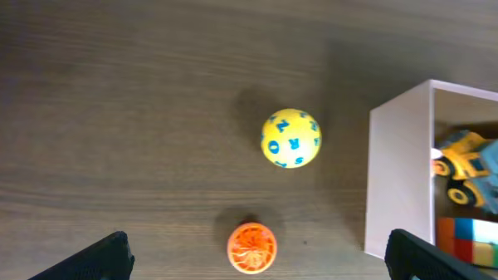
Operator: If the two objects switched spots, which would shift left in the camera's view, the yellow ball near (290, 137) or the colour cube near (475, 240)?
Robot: the colour cube
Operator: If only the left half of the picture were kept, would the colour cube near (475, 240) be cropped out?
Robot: yes
